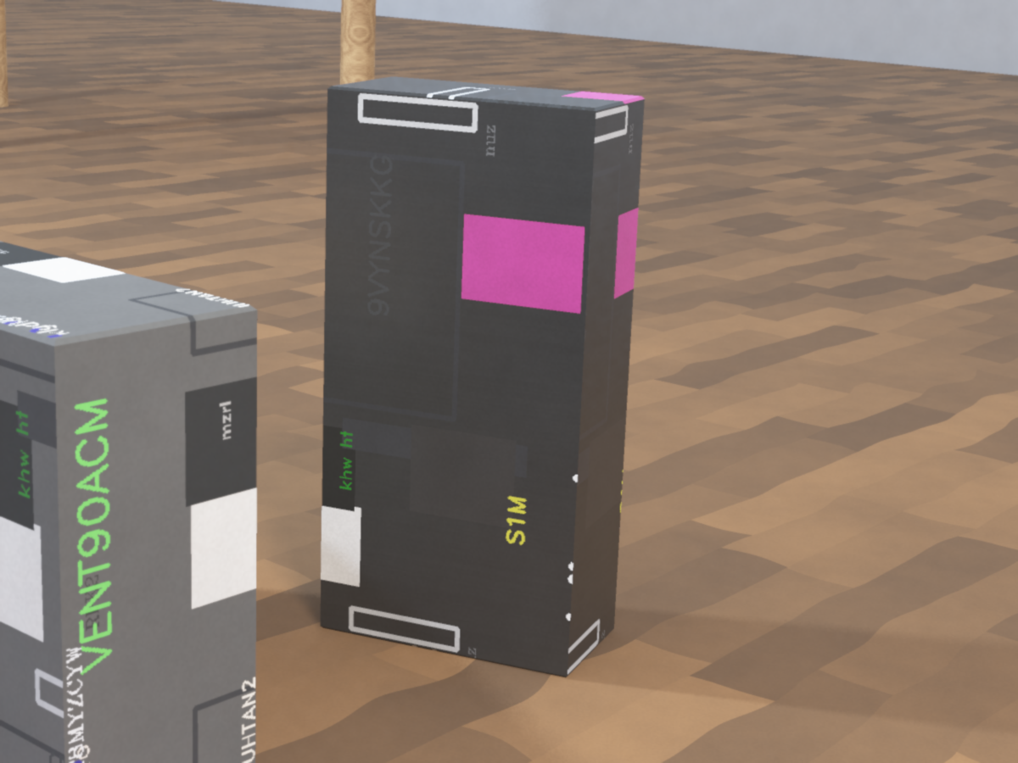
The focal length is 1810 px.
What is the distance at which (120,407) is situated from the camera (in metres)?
0.283

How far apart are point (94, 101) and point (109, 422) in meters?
1.803

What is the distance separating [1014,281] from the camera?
1.198m

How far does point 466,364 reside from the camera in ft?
1.777

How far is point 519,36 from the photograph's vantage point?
3.275 meters

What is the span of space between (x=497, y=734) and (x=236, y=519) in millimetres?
225

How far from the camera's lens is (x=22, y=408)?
0.280 meters

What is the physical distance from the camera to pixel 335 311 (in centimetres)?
55.5

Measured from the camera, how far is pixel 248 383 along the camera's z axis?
0.991 feet

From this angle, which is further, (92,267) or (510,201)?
(510,201)

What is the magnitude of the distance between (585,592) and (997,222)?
0.969 metres

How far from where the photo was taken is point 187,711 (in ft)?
1.005

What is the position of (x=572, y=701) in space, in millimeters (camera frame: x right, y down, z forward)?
(19, 95, 537)

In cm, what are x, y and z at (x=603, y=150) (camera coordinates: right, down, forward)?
(2.7, -6.6, 51.9)

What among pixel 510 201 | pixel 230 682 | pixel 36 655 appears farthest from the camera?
pixel 510 201

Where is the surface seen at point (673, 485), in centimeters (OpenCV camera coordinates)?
(6.7, 4.3, 74.3)

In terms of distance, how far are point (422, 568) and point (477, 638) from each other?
0.027 metres

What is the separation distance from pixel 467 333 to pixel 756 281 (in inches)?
25.69

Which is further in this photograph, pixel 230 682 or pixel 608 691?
pixel 608 691

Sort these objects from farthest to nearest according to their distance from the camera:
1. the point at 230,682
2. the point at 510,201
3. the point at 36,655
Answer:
the point at 510,201, the point at 230,682, the point at 36,655

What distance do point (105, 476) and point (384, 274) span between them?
0.268 m

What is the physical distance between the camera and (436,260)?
1.765 feet

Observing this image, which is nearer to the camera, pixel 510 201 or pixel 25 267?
pixel 25 267
